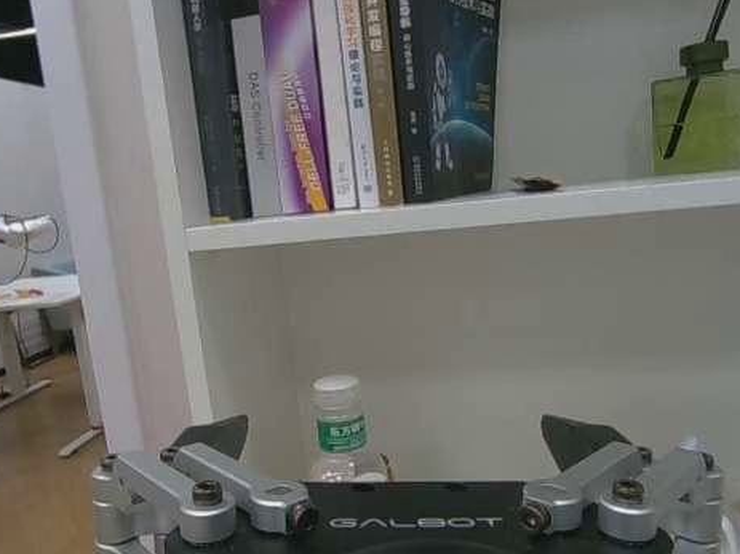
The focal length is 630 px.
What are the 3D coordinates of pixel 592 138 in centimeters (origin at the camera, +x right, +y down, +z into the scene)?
(22.5, -14.1, 64.0)

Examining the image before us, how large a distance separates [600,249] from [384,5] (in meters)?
0.344

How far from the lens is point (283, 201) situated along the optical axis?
0.520 m

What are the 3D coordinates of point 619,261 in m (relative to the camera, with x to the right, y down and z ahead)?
(0.260, -0.017, 0.657)

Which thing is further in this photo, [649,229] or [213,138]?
[649,229]

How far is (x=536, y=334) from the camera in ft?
2.242

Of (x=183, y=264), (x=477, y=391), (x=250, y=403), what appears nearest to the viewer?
(x=183, y=264)

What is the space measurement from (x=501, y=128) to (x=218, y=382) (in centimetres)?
37.9

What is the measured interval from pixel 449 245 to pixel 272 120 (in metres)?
0.252

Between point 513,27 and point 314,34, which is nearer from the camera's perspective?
point 314,34

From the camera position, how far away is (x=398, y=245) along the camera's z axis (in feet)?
2.244

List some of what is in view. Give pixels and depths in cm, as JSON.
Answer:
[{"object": "small green-labelled bottle", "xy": [341, 433], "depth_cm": 51.0}]

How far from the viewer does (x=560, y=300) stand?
67.3cm

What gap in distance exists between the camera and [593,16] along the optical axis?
2.031 ft

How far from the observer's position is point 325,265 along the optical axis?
0.707 meters

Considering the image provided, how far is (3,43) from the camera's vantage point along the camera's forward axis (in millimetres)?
5052

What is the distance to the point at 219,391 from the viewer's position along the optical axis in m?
0.510

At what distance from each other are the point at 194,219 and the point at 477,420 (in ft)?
1.302
